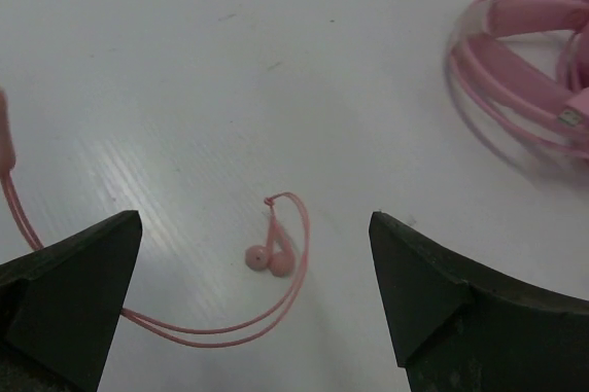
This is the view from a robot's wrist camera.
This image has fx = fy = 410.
Q: If you rotated the image a half turn, which side of the headphones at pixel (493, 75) would the ear cup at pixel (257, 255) be on, left or right?
A: right
Q: Scrolling through this picture from its lower end, which of the ear cup or the headphones do you come across first?
A: the ear cup
Q: Would pushing the headphones to the left, as seen from the camera, move it toward the ear cup?
A: yes
